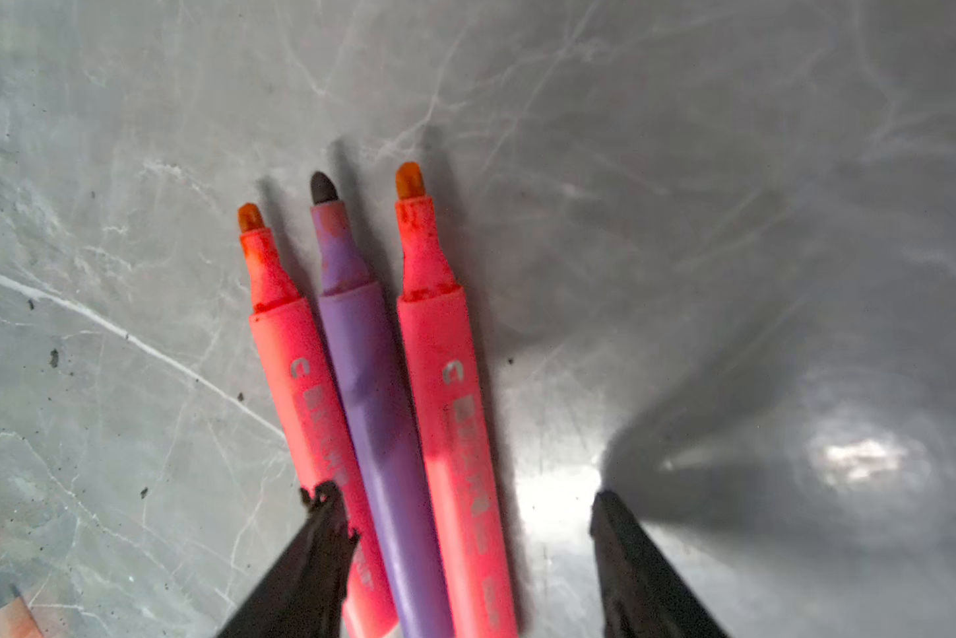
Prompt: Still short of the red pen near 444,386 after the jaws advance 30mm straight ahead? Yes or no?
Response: no

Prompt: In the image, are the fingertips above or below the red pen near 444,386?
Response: below

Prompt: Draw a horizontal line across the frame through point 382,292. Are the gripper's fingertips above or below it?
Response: below

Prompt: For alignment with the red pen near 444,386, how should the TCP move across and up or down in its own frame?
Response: left by 3mm and up by 21mm

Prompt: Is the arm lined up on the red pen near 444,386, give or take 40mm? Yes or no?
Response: yes

